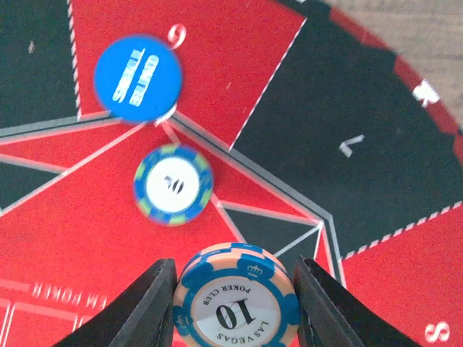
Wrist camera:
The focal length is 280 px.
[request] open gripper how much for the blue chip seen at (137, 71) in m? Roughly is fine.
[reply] Best guess: 0.05 m.
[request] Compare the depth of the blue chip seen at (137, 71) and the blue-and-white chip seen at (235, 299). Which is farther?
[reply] The blue chip, by depth.
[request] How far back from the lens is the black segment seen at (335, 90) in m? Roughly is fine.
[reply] Its depth is about 0.16 m.
